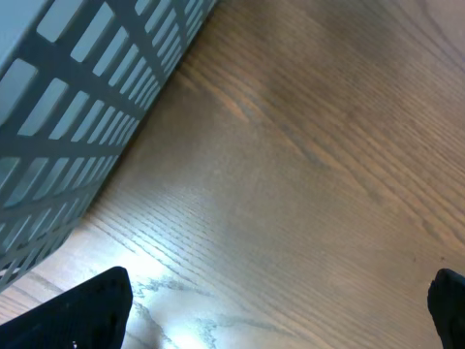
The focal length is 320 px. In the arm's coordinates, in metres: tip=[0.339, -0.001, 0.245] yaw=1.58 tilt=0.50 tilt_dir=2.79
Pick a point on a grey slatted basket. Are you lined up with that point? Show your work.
Grey slatted basket: at (53, 120)
Spot straight below the gripper: (233, 207)
Error right in the image: about -0.092 m
Error up in the image: about 0.058 m
Image right, in the arm's axes = (cos(yaw), sin(yaw)) = (cos(1.58), sin(1.58)) = (-0.009, 1.000)
Image up, in the arm's axes = (-sin(yaw), cos(yaw)) = (-1.000, -0.009)
Move = error right * image right + error up * image up = -0.092 * (-0.009, 1.000) + 0.058 * (-1.000, -0.009) = (-0.057, -0.093) m
Goal = tip + move = (0.339, -0.001) + (-0.057, -0.093) = (0.282, -0.094) m
Length of the move = sqrt((-0.057)^2 + (-0.093)^2) = 0.109 m
Lined up (within 0.02 m)? 0.109 >= 0.02, so no
